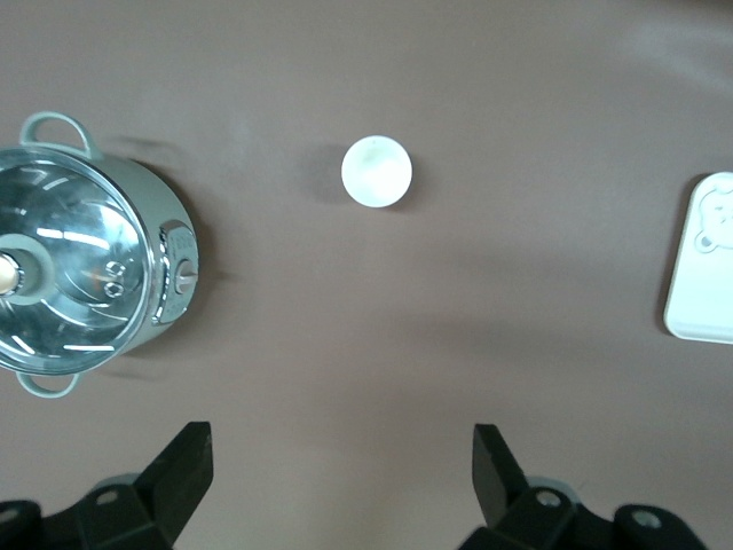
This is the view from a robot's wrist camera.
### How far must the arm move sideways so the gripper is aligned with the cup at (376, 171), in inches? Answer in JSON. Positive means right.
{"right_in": 0.7}

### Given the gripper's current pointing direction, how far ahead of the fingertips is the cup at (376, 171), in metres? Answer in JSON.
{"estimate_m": 0.367}

